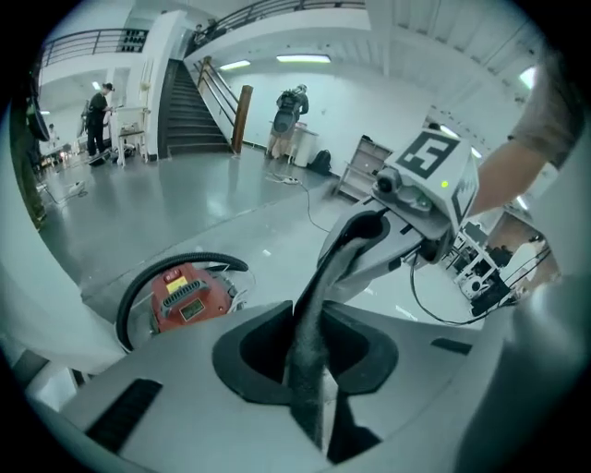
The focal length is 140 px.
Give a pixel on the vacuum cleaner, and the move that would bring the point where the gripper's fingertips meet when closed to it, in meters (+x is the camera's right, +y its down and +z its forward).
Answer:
[187, 298], offset (-0.289, 0.107, 0.171)

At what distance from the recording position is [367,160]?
2.388 meters

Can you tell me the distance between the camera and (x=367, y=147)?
2.260 metres

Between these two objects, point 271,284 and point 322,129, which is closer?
point 271,284

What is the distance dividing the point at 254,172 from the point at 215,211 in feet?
3.391

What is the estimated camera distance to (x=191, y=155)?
159.7cm

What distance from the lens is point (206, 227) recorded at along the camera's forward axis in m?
0.674

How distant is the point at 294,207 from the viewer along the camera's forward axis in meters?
1.444

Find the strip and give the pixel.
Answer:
[318,297]

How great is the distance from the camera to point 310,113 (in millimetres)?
2470

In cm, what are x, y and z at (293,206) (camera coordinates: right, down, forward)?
(-5.6, -30.2, 141.5)

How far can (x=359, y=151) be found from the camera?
7.757 ft

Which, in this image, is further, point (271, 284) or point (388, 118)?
point (388, 118)

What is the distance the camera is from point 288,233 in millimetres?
1348

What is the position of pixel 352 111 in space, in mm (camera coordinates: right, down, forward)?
(1064, -2472, 2114)

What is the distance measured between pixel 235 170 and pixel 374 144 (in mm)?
2479

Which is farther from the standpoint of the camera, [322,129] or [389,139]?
[322,129]

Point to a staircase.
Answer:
[189, 115]

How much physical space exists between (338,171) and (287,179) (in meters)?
1.669

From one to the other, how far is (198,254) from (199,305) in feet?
0.655
